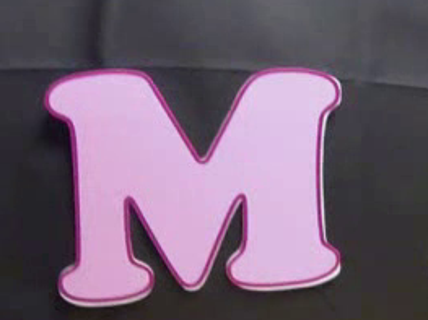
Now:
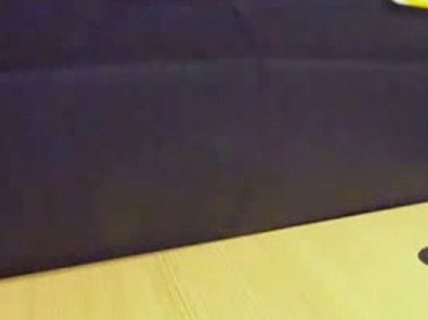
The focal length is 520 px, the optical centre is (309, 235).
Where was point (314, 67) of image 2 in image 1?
out of view
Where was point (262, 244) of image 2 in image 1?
out of view
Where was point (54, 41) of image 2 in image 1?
out of view
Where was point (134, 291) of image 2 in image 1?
out of view
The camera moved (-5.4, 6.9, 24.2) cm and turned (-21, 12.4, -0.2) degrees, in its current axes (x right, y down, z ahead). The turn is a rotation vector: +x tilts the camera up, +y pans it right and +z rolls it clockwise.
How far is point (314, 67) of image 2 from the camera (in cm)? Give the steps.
In image 1: out of view, so can't triangulate
Depth ≈ 48.8 cm
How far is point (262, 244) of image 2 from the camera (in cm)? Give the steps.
In image 1: out of view, so can't triangulate
Depth ≈ 56.9 cm
